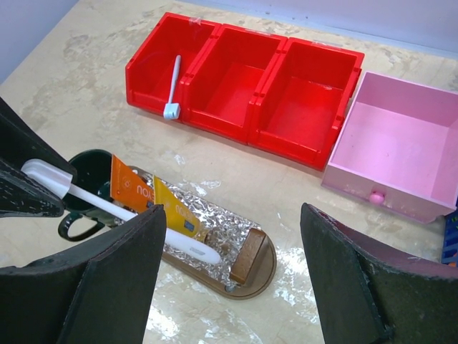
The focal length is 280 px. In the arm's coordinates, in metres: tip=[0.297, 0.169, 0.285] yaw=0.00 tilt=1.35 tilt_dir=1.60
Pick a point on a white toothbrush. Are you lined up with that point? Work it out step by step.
White toothbrush: at (50, 175)
Going straight down, the gripper lands at: (259, 266)
Offset right in the picture ≈ -0.116 m
Offset up in the picture ≈ 0.028 m
Picture right, in the arm's axes = (cos(yaw), sin(yaw)) = (cos(0.00), sin(0.00)) = (1.000, 0.000)
Picture up, in the arm's axes = (-sin(yaw), cos(yaw)) = (0.000, 1.000)
Move = offset right · picture right + offset up · picture up = -0.116 · (1.000, 0.000) + 0.028 · (0.000, 1.000) = (-0.116, 0.028) m
New position = tip + move = (0.297, 0.169) + (-0.116, 0.028) = (0.181, 0.197) m
Length of the move = √((-0.116)² + 0.028²) = 0.119 m
Lined up (within 0.02 m)? 0.119 ≥ 0.02, so no
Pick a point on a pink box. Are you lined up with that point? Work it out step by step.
Pink box: at (393, 159)
Going straight down, the gripper lands at: (259, 266)
Offset right in the picture ≈ 0.204 m
Offset up in the picture ≈ 0.161 m
Picture right, in the arm's axes = (cos(yaw), sin(yaw)) = (cos(0.00), sin(0.00)) = (1.000, 0.000)
Picture up, in the arm's axes = (-sin(yaw), cos(yaw)) = (0.000, 1.000)
Move = offset right · picture right + offset up · picture up = 0.204 · (1.000, 0.000) + 0.161 · (0.000, 1.000) = (0.204, 0.161) m
New position = tip + move = (0.297, 0.169) + (0.204, 0.161) = (0.501, 0.330) m
Length of the move = √(0.204² + 0.161²) = 0.260 m
Lined up (within 0.02 m)? 0.260 ≥ 0.02, so no
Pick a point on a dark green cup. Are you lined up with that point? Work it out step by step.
Dark green cup: at (93, 164)
Going straight down, the gripper lands at: (259, 266)
Offset right in the picture ≈ -0.228 m
Offset up in the picture ≈ 0.142 m
Picture right, in the arm's axes = (cos(yaw), sin(yaw)) = (cos(0.00), sin(0.00)) = (1.000, 0.000)
Picture up, in the arm's axes = (-sin(yaw), cos(yaw)) = (0.000, 1.000)
Move = offset right · picture right + offset up · picture up = -0.228 · (1.000, 0.000) + 0.142 · (0.000, 1.000) = (-0.228, 0.142) m
New position = tip + move = (0.297, 0.169) + (-0.228, 0.142) = (0.069, 0.311) m
Length of the move = √((-0.228)² + 0.142²) = 0.269 m
Lined up (within 0.02 m)? 0.269 ≥ 0.02, so no
